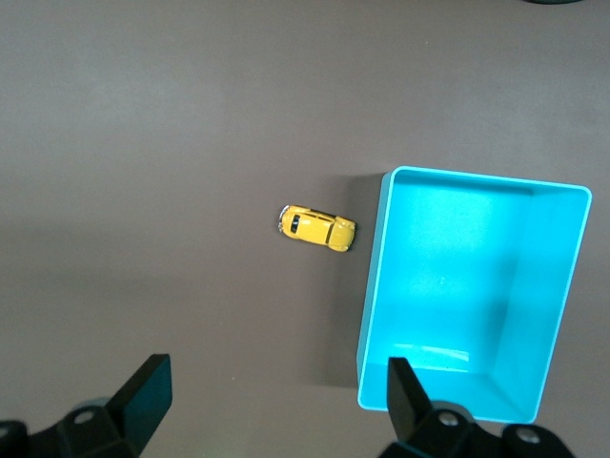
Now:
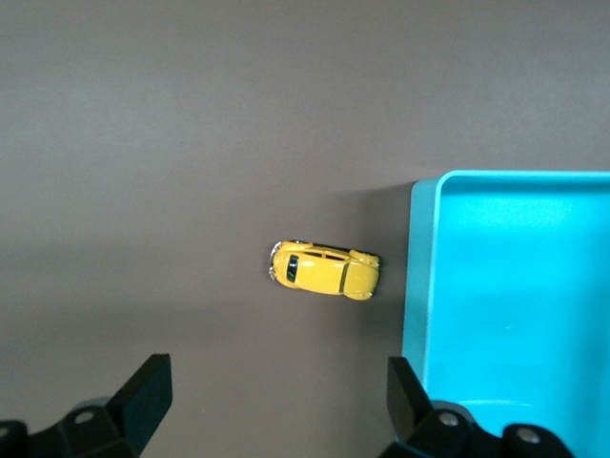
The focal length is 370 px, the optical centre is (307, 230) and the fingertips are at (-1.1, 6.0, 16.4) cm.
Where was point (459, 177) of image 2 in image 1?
[409, 172]
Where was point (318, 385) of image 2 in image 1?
[305, 311]
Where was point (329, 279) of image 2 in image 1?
[319, 233]
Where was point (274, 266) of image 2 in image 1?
[282, 222]
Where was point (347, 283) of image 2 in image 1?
[331, 238]
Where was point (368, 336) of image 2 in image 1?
[343, 278]
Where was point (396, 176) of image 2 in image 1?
[373, 167]
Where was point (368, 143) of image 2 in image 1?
[355, 143]
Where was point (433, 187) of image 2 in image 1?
[389, 177]
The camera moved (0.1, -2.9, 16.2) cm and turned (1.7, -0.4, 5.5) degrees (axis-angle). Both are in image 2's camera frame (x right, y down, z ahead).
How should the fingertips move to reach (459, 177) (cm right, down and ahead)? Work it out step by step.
Same point in image 1: (409, 172)
Lens distortion: small
With the camera's turn undone = (409, 172) rotated by (-1.7, 0.4, -5.5) degrees = (406, 173)
Parallax in x = 406 − 459 = -53 px
Pixels from centre = 406 − 307 = 99 px
Depth = (focal length × move right − pixels from centre × move ahead) ÷ parallax = (370 × 0.1 − 99 × 16.2) ÷ (-53) = (37 − 1603.8) ÷ (-53) = -1566.8 ÷ (-53) = 29.6 cm
Right of the camera = (x − centre x) × depth ÷ focal length = (459 − 307) × 29.6 ÷ 370 = 12.2 cm
Down from the camera = (y − centre y) × depth ÷ focal length = (177 − 230) × 29.6 ÷ 370 = -4.2 cm
Offset = (right, down, depth) − fingertips = (12.2, -4.2, 29.6) − (-1.1, 6.0, 16.4) = (13.3, -10.2, 13.2) cm
Is that point where the fingertips would close? no
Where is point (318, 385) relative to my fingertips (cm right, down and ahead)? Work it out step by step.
Same point in image 1: (305, 311)
Lens distortion: small
With the camera's turn undone = (305, 311) rotated by (-1.7, 0.4, -5.5) degrees = (316, 322)
Parallax in y = 322 − 385 = -63 px
Pixels from centre = 322 − 230 = 92 px
Depth = (focal length × move down − pixels from centre × move ahead) ÷ parallax = (370 × (-2.9) − 92 × 16.2) ÷ (-63) = (-1073 − 1490.4) ÷ (-63) = -2563.4 ÷ (-63) = 40.7 cm
Right of the camera = (x − centre x) × depth ÷ focal length = (318 − 307) × 40.7 ÷ 370 = 1.2 cm
Down from the camera = (y − centre y) × depth ÷ focal length = (385 − 230) × 40.7 ÷ 370 = 17.1 cm
Offset = (right, down, depth) − fingertips = (1.2, 17.1, 40.7) − (-1.1, 6.0, 16.4) = (2.3, 11.1, 24.3) cm
Is that point where the fingertips would close? no
